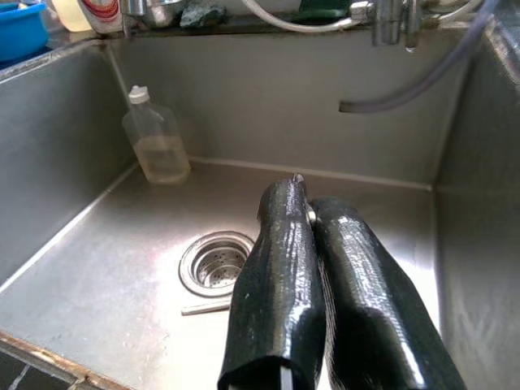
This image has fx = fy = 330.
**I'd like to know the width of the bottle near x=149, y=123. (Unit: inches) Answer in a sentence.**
The bottle near x=149, y=123 has a width of 3.2 inches.

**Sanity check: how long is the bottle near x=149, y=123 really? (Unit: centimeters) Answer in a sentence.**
Measured end to end, the bottle near x=149, y=123 is approximately 17.2 centimeters.

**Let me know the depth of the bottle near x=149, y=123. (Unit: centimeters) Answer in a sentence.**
From where the picture was taken, the bottle near x=149, y=123 is about 51.0 centimeters away.

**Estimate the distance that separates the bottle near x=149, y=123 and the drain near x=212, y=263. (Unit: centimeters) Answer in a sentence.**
The bottle near x=149, y=123 and the drain near x=212, y=263 sit about 24.0 centimeters from each other.

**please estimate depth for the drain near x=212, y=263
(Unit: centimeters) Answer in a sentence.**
The camera is separated from the drain near x=212, y=263 by 44.8 centimeters.

